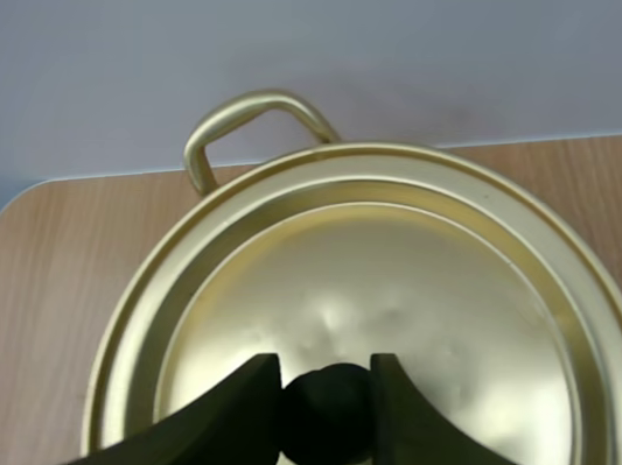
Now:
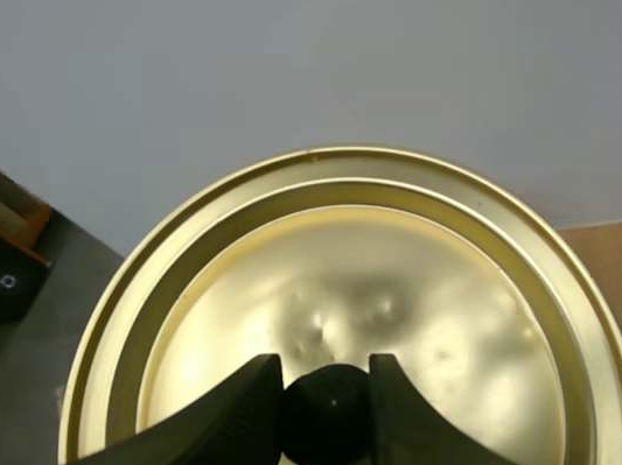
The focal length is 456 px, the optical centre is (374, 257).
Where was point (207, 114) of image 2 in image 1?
out of view
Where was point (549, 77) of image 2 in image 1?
out of view
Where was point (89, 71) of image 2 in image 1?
out of view
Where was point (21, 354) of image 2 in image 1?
out of view
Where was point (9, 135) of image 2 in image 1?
out of view
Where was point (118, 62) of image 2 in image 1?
out of view
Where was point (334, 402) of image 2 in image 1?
moved
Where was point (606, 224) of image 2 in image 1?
out of view
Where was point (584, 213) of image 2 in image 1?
out of view
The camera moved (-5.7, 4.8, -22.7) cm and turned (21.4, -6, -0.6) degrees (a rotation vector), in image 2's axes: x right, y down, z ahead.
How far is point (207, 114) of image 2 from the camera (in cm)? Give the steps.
Match in image 1: out of view, so can't triangulate
Estimated depth ≈ 34.6 cm
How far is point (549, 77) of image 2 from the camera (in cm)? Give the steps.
Match in image 1: out of view, so can't triangulate
Estimated depth ≈ 30.1 cm
